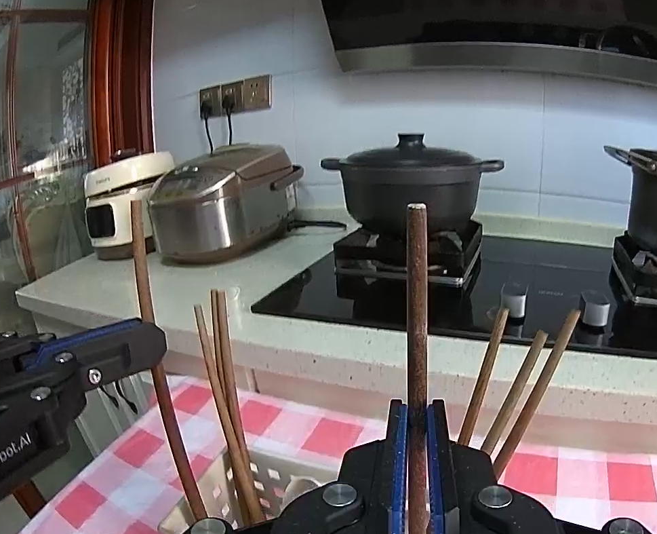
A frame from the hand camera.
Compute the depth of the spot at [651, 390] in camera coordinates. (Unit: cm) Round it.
approx. 31 cm
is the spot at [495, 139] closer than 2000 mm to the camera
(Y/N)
Y
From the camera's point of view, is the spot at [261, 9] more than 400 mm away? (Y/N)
Y
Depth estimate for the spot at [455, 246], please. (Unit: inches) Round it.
approx. 24 in
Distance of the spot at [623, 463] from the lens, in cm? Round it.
approx. 33 cm
